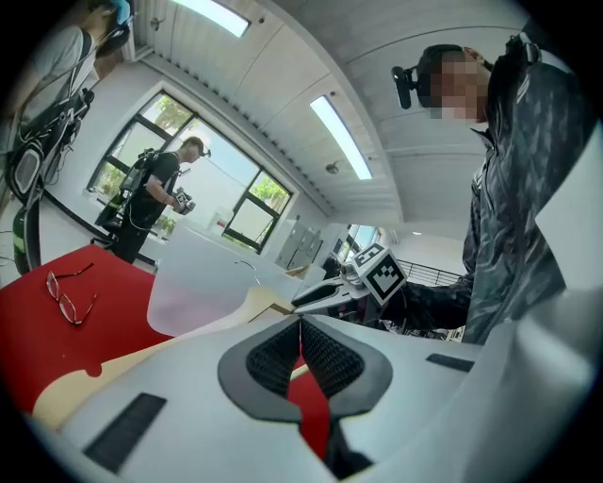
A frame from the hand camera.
**Question:** Would you say the point at [181, 182] or the point at [335, 292] is farther from the camera?
**Answer:** The point at [181, 182].

**Question:** Would you say the point at [208, 227] or the point at [344, 212] is farther from the camera?
**Answer:** The point at [344, 212].

**Question:** Would you say the point at [274, 184] or the point at [410, 213] is farther from the camera?
**Answer:** The point at [274, 184].

**Question:** What distance is the point at [227, 175] from the camera at?
**Answer:** Around 2.51m.

**Question:** How far from the point at [227, 175] is the point at [208, 227]?
**Answer:** Around 1.26m.

